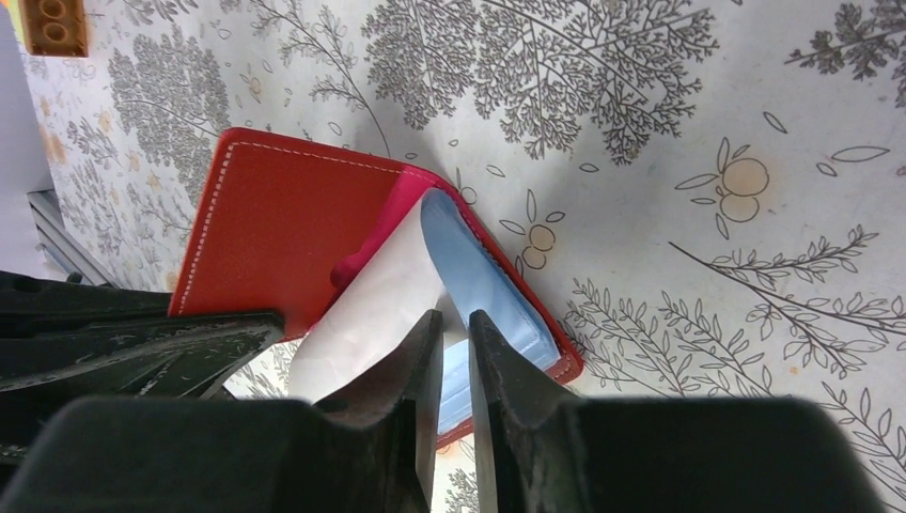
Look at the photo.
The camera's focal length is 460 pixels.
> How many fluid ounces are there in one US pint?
One US pint contains 16 US fluid ounces.
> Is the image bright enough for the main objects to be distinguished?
Yes, the lighting is sufficient for the main objects to be seen clearly.
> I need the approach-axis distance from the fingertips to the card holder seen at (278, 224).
0.027 m.
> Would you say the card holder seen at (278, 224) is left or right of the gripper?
The card holder seen at (278, 224)? left.
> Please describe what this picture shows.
Dark gripper jaws are positioned over an open red, stitched booklet-like item with white and blue sheets inside, which rests on a pale surface printed with plant motifs.
